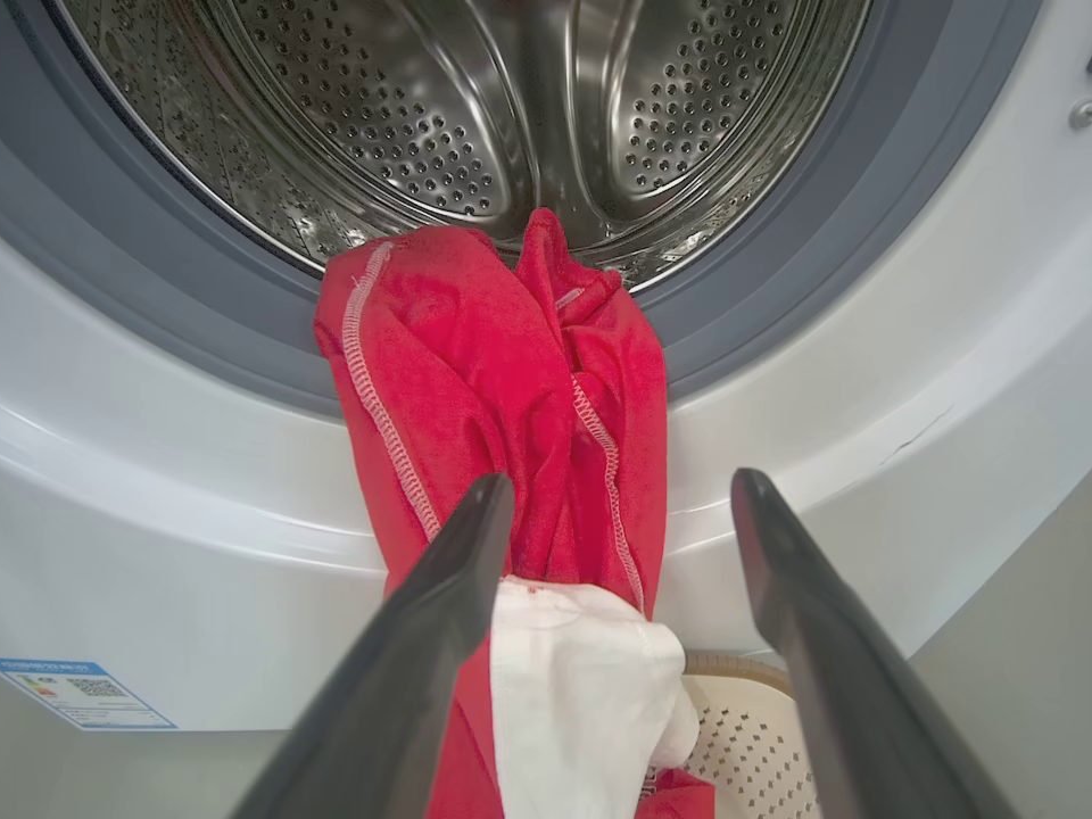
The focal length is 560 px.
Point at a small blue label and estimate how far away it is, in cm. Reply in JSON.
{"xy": [81, 692], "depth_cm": 33.1}
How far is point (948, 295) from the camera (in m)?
0.201
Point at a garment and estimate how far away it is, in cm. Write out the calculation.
Position in the image: (496, 360)
Opposite edges: (353, 451), (665, 403)
Apparent span = √((665 - 353)² + (451 - 403)²) = 316 px
True span ≈ 11.1 cm
Depth = focal length × true span / apparent span = 560 × 11.1 / 316 = 19.7 cm
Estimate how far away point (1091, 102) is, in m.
0.158
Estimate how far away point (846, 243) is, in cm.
18.4
